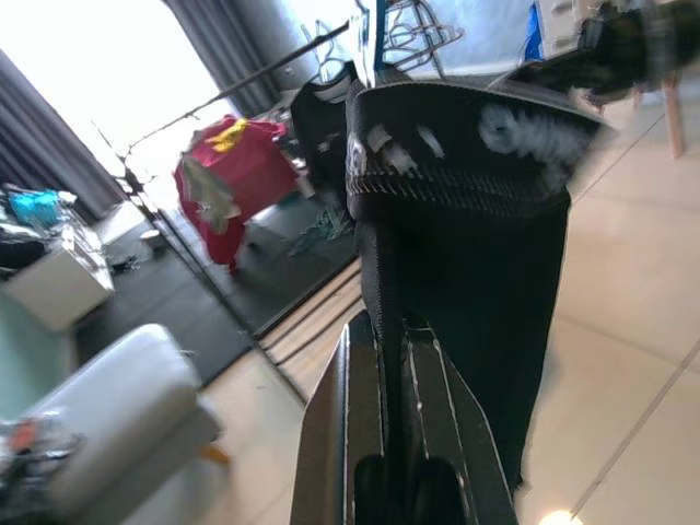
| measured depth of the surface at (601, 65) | 0.340 m |
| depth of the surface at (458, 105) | 0.100 m |
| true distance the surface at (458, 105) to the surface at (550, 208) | 0.036 m |
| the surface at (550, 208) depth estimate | 0.113 m |
